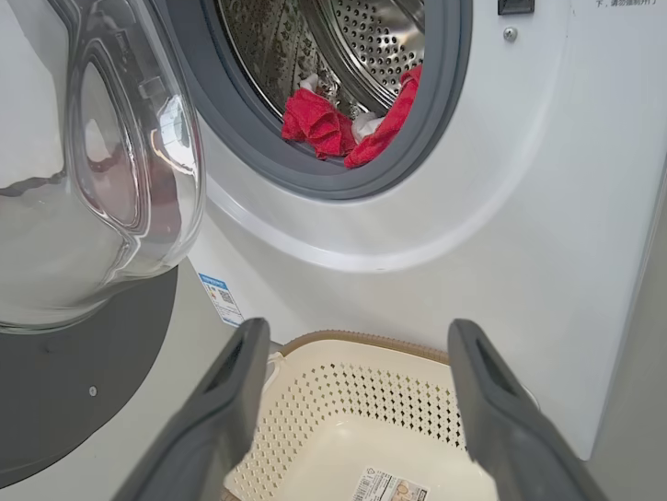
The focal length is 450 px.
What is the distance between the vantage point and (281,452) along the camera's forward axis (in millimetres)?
535

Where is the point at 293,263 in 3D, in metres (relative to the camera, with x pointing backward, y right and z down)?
(-0.545, -0.049, 0.017)

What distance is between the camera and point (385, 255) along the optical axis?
462 millimetres

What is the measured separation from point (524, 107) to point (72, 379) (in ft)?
1.165

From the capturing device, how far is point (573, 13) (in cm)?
24.2

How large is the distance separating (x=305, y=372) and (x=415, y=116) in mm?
337

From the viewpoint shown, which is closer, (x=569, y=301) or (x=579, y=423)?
(x=569, y=301)

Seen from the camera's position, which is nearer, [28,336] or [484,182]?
[28,336]

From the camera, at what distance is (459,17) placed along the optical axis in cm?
29.2

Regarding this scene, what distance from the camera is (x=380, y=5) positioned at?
60.0cm

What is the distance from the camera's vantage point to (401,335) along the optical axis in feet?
1.683

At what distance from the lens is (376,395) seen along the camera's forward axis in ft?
1.824

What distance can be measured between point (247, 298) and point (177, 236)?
1.155 feet

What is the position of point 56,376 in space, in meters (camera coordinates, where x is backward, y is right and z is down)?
(-0.290, -0.179, 0.082)

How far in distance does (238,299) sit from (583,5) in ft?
1.896

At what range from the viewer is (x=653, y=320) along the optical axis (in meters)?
0.605

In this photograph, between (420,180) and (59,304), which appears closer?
(59,304)

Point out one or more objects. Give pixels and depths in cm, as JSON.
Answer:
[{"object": "basket", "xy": [380, 388], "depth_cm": 54.7}, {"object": "washing machine", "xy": [537, 203], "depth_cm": 32.0}]
